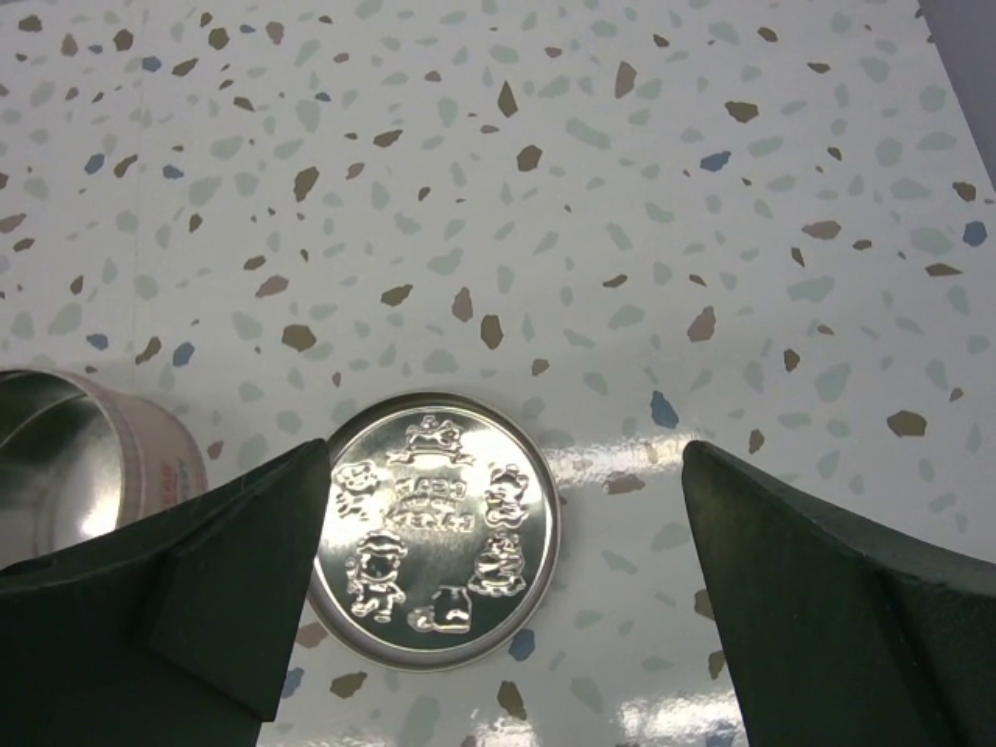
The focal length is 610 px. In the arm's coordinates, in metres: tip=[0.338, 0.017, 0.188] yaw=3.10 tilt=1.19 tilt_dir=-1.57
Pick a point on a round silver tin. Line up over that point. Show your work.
Round silver tin: at (441, 533)
Where the gripper would land: (545, 522)
Gap right in the image ≈ -0.055 m
Gap up in the image ≈ -0.004 m
Image right, in the arm's axes = (cos(yaw), sin(yaw)) = (cos(3.10), sin(3.10)) = (-0.999, 0.042)
Image up, in the arm's axes = (-sin(yaw), cos(yaw)) = (-0.042, -0.999)
Move = gap right × image right + gap up × image up = -0.055 × (-0.999, 0.042) + (-0.004) × (-0.042, -0.999) = (0.055, 0.002) m
Goal = tip + move = (0.338, 0.017) + (0.055, 0.002) = (0.393, 0.019) m
Distance to move = √(0.055² + 0.002²) = 0.055 m
Lined up already (within 0.02 m)? 0.055 ≥ 0.02, so no
